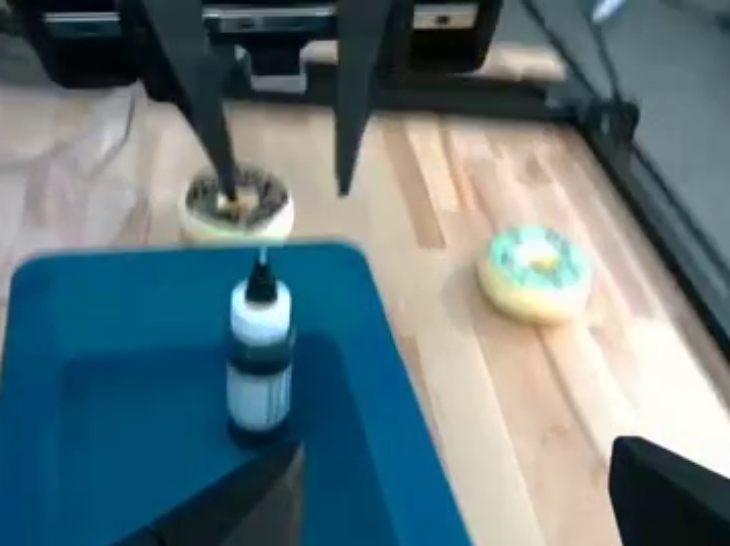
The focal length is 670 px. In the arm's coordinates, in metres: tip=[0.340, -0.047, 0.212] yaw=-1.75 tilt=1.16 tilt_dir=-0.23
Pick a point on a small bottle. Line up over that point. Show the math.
Small bottle: at (262, 365)
Spot straight below the gripper: below the picture
Error right in the picture: about -0.064 m
Error up in the picture: about 0.155 m
Picture right, in the arm's axes = (cos(yaw), sin(yaw)) = (cos(-1.75), sin(-1.75)) = (-0.178, -0.984)
Picture up, in the arm's axes = (-sin(yaw), cos(yaw)) = (0.984, -0.178)
Move = error right * picture right + error up * picture up = -0.064 * (-0.178, -0.984) + 0.155 * (0.984, -0.178) = (0.164, 0.035) m
New position = tip + move = (0.340, -0.047) + (0.164, 0.035) = (0.504, -0.012) m
Length of the move = sqrt(0.164^2 + 0.035^2) = 0.168 m
Lined up to begin with (within 0.02 m)? 0.168 >= 0.02, so no
